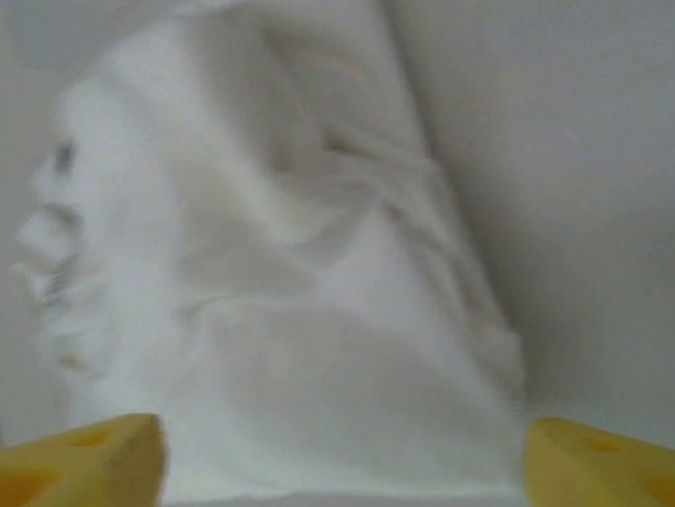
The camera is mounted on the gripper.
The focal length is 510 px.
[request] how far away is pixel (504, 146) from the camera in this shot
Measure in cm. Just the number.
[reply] 13.2
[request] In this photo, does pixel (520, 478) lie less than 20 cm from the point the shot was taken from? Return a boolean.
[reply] True
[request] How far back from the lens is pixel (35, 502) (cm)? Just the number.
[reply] 6.3
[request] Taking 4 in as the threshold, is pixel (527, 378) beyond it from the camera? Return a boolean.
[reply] True
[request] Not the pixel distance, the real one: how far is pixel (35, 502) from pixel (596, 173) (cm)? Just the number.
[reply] 12.3
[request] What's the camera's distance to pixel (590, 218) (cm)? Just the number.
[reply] 12.1
